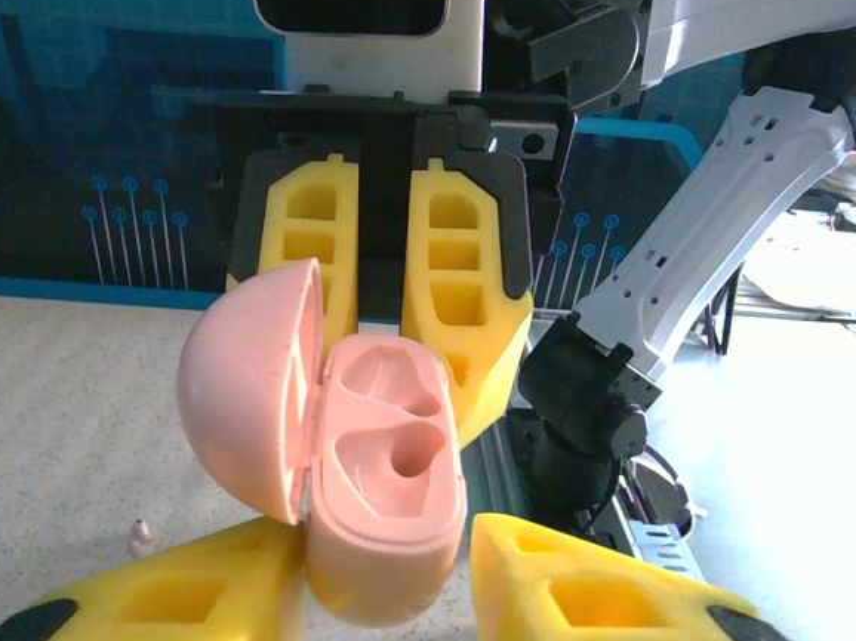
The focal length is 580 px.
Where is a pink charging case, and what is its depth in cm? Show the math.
Pixel: (357, 425)
Edge pixels: (221, 297), (451, 564)
Apparent size = √((451 - 221)² + (564 - 297)²) = 352 px
True size ≈ 4.7 cm
Distance from the camera = focal length × true size / apparent size = 580 × 4.7 / 352 = 7.7 cm
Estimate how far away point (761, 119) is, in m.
0.359
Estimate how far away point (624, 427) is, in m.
0.378
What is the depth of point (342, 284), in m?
0.115
